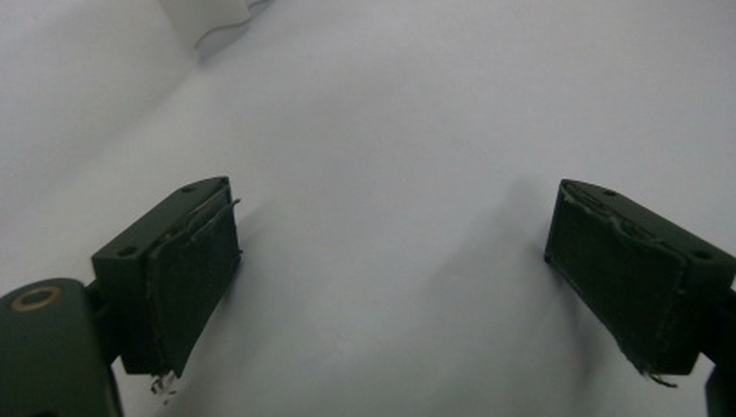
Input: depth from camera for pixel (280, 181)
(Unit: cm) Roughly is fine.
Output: 11 cm
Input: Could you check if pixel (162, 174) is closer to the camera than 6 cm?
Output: no
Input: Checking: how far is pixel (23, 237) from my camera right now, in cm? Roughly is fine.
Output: 10 cm
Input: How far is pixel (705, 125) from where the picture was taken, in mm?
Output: 123 mm
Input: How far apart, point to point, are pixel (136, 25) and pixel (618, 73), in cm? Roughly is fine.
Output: 17 cm
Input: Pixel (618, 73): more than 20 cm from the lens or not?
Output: no
